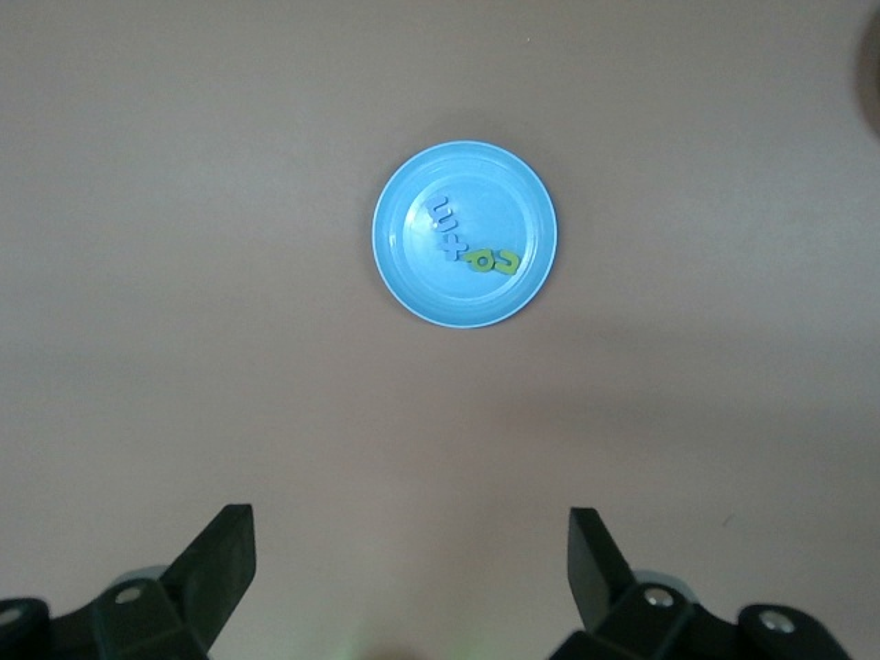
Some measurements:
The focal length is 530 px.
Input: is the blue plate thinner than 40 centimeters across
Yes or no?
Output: yes
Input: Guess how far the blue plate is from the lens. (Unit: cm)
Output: 59.0 centimeters
